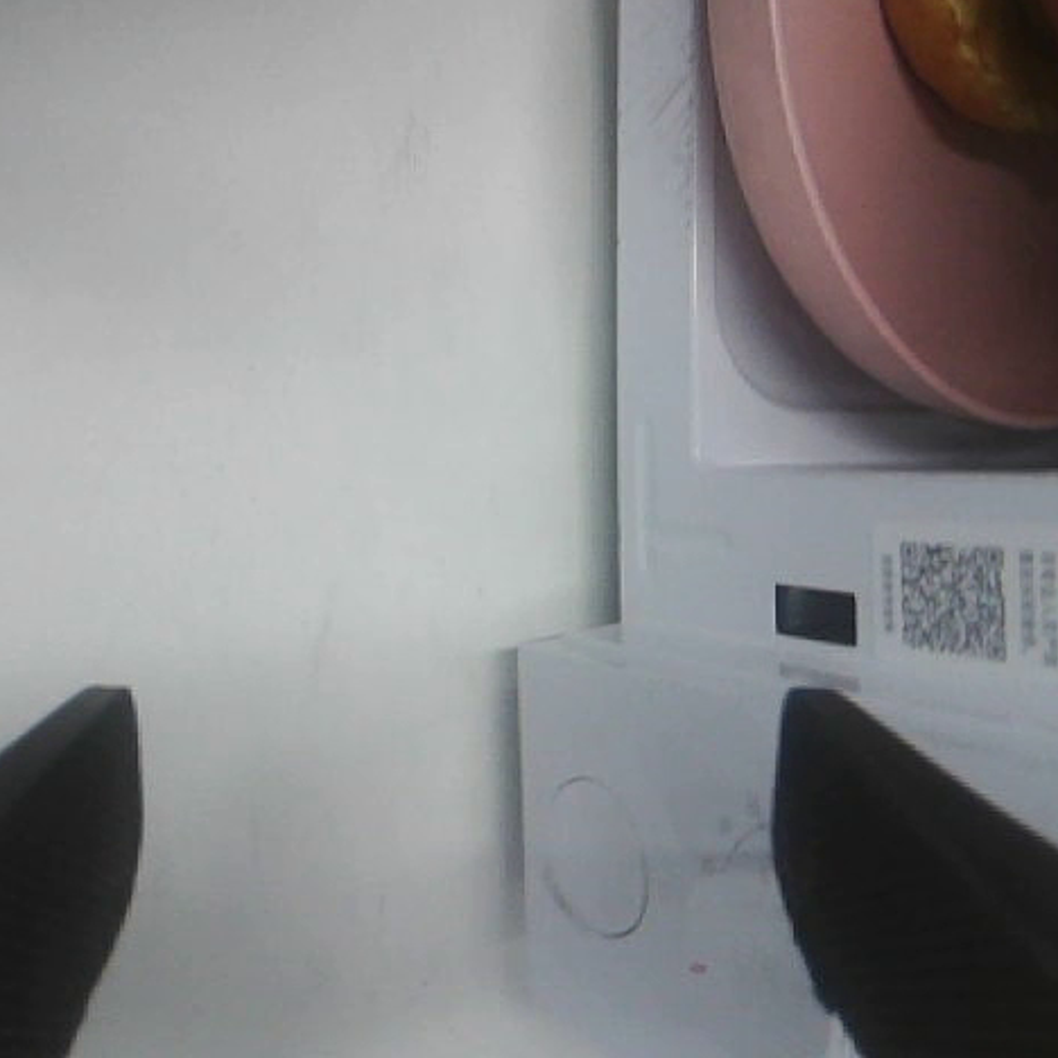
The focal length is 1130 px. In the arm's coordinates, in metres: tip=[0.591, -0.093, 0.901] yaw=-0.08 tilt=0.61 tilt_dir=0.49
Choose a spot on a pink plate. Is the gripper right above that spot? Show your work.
Pink plate: pixel (993, 272)
Going straight down, the gripper lands at: (106, 584)
Offset right in the image ≈ 0.222 m
Offset up in the image ≈ 0.077 m
Image right, in the arm's axes = (cos(yaw), sin(yaw)) = (cos(-0.08), sin(-0.08)) = (0.997, -0.080)
Image up, in the arm's axes = (-sin(yaw), cos(yaw)) = (0.080, 0.997)
Move = offset right * image right + offset up * image up = 0.222 * (0.997, -0.080) + 0.077 * (0.080, 0.997) = (0.227, 0.059) m
New position = tip + move = (0.591, -0.093) + (0.227, 0.059) = (0.818, -0.034) m
Distance to move = sqrt(0.227^2 + 0.059^2) = 0.235 m
Lined up (within 0.02 m)? 0.235 >= 0.02, so no
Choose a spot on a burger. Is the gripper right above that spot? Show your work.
Burger: pixel (1022, 50)
Going straight down, the gripper lands at: (106, 584)
Offset right in the image ≈ 0.216 m
Offset up in the image ≈ 0.132 m
Image right, in the arm's axes = (cos(yaw), sin(yaw)) = (cos(-0.08), sin(-0.08)) = (0.997, -0.080)
Image up, in the arm's axes = (-sin(yaw), cos(yaw)) = (0.080, 0.997)
Move = offset right * image right + offset up * image up = 0.216 * (0.997, -0.080) + 0.132 * (0.080, 0.997) = (0.226, 0.114) m
New position = tip + move = (0.591, -0.093) + (0.226, 0.114) = (0.817, 0.021) m
Distance to move = sqrt(0.226^2 + 0.114^2) = 0.253 m
Lined up (within 0.02 m)? 0.253 >= 0.02, so no
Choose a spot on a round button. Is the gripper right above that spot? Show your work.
Round button: pixel (595, 871)
Going straight down, the gripper lands at: (106, 584)
Offset right in the image ≈ 0.102 m
Offset up in the image ≈ -0.069 m
Image right, in the arm's axes = (cos(yaw), sin(yaw)) = (cos(-0.08), sin(-0.08)) = (0.997, -0.080)
Image up, in the arm's axes = (-sin(yaw), cos(yaw)) = (0.080, 0.997)
Move = offset right * image right + offset up * image up = 0.102 * (0.997, -0.080) + (-0.069) * (0.080, 0.997) = (0.096, -0.077) m
New position = tip + move = (0.591, -0.093) + (0.096, -0.077) = (0.687, -0.170) m
Distance to move = sqrt(0.096^2 + (-0.077)^2) = 0.123 m
Lined up (within 0.02 m)? 0.123 >= 0.02, so no
